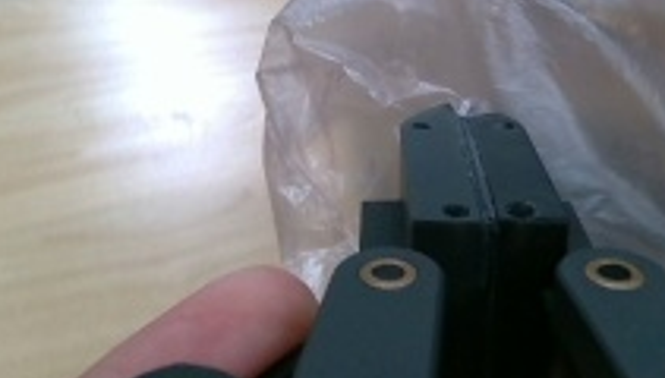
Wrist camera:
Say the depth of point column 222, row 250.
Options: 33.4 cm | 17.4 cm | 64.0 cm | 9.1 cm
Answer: 33.4 cm
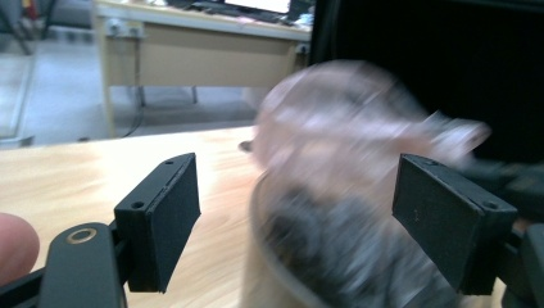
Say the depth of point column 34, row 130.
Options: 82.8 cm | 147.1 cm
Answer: 147.1 cm
